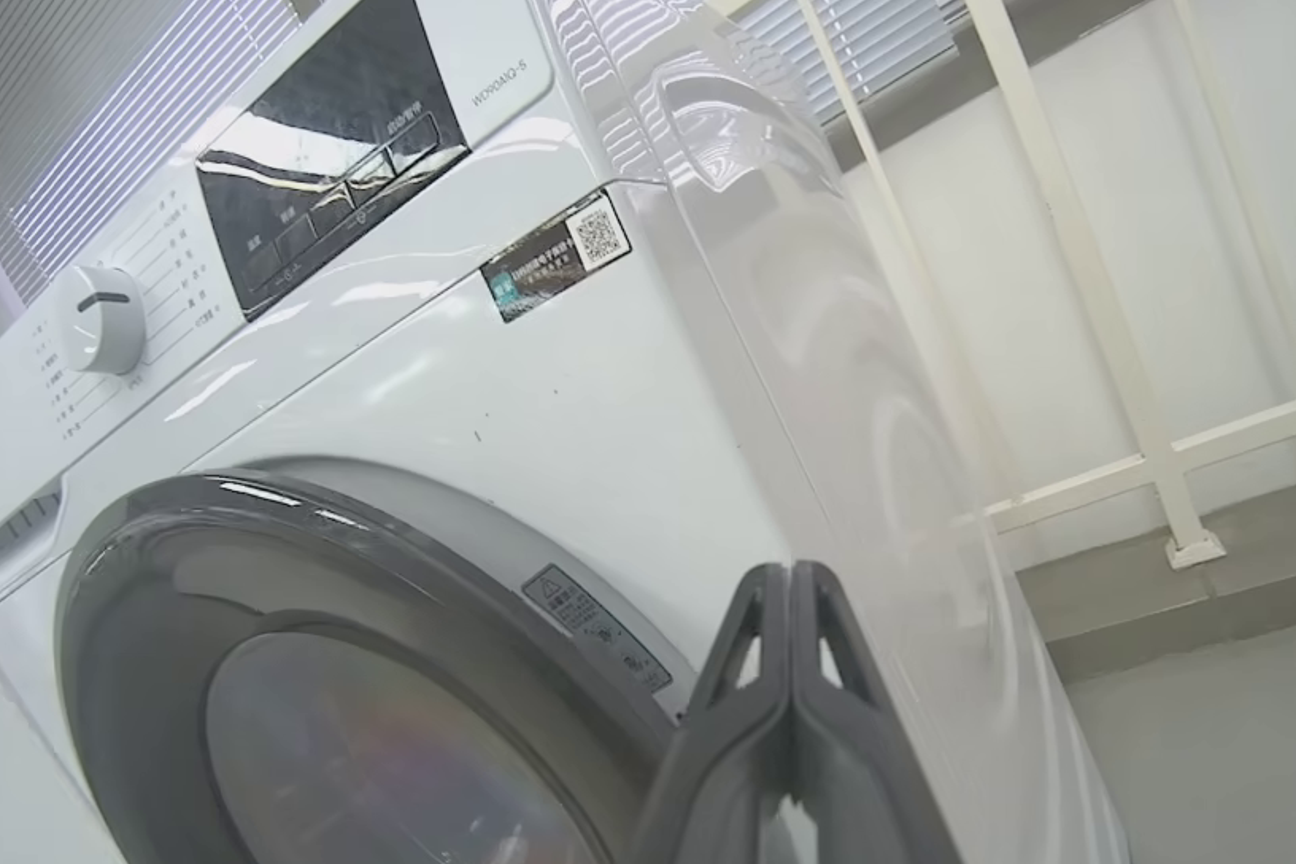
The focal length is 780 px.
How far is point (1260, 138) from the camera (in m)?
1.03
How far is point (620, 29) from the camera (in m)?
0.33
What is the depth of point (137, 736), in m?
0.45
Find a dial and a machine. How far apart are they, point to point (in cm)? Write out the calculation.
Dial: at (99, 299), depth ≈ 36.8 cm
Machine: at (458, 375), depth ≈ 32.8 cm
Offset across the image ≈ 19.8 cm
Depth offset = 36.8 − 32.8 = 4.0 cm
Straight-line distance = √(offset across the image² + depth offset²) = √(19.8² + 4.0²) = 20.2 cm
